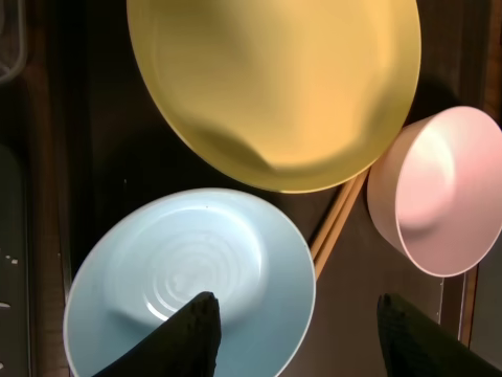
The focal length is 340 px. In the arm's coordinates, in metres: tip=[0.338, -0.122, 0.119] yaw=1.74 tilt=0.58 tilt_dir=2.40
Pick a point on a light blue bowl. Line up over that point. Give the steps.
Light blue bowl: at (208, 240)
Spot straight below the gripper: (201, 225)
Gap right in the image ≈ 0.004 m
Gap up in the image ≈ -0.010 m
Image right, in the arm's axes = (cos(yaw), sin(yaw)) = (cos(1.74), sin(1.74)) = (-0.168, 0.986)
Image up, in the arm's axes = (-sin(yaw), cos(yaw)) = (-0.986, -0.168)
Move = gap right × image right + gap up × image up = 0.004 × (-0.168, 0.986) + (-0.010) × (-0.986, -0.168) = (0.009, 0.006) m
Target = tip + move = (0.338, -0.122) + (0.009, 0.006) = (0.347, -0.116) m
Distance to move = √(0.009² + 0.006²) = 0.011 m
Already lined up (within 0.02 m)? 0.011 < 0.02, so yes
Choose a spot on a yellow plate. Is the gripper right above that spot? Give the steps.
Yellow plate: at (280, 76)
Spot straight below the gripper: (201, 225)
Gap right in the image ≈ 0.051 m
Gap up in the image ≈ 0.090 m
Image right, in the arm's axes = (cos(yaw), sin(yaw)) = (cos(1.74), sin(1.74)) = (-0.168, 0.986)
Image up, in the arm's axes = (-sin(yaw), cos(yaw)) = (-0.986, -0.168)
Move = gap right × image right + gap up × image up = 0.051 × (-0.168, 0.986) + 0.090 × (-0.986, -0.168) = (-0.097, 0.035) m
Target = tip + move = (0.338, -0.122) + (-0.097, 0.035) = (0.241, -0.087) m
Distance to move = √((-0.097)² + 0.035²) = 0.103 m
Lined up (within 0.02 m)? 0.103 ≥ 0.02, so no
